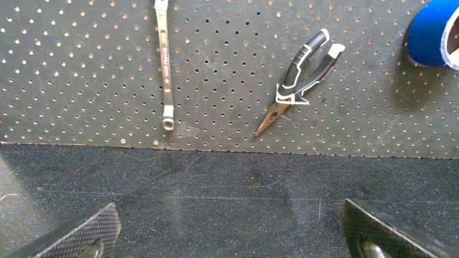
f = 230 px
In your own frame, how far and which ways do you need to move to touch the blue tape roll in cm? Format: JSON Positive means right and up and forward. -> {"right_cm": 24.3, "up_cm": 6.5, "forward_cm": 24.1}
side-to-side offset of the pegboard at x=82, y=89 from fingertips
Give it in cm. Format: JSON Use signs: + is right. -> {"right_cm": -21.6}
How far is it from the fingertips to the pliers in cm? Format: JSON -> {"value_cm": 26.7}
